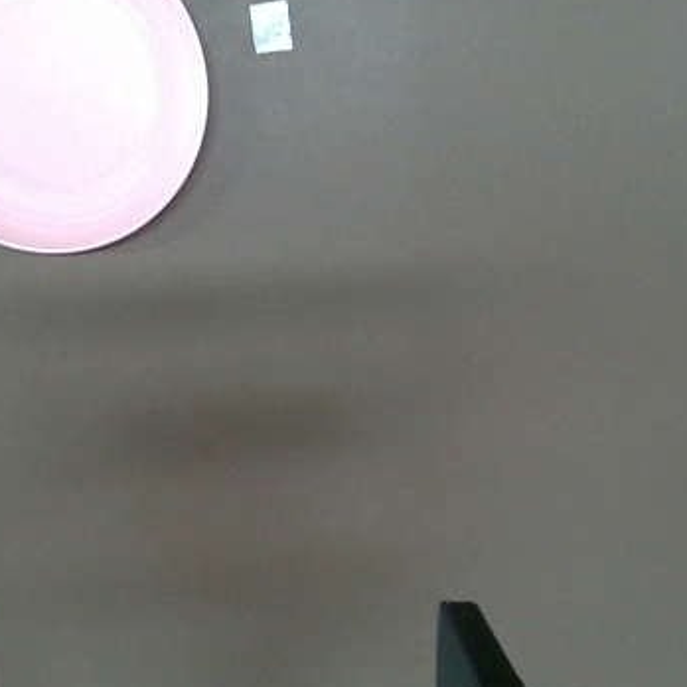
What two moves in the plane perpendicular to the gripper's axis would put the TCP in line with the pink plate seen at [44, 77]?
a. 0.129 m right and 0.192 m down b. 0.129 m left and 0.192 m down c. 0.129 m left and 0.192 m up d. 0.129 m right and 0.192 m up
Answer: c.
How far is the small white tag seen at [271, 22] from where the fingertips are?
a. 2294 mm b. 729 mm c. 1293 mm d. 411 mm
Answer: d.
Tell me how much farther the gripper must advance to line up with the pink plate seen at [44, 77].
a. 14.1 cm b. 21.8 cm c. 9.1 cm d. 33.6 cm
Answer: d.
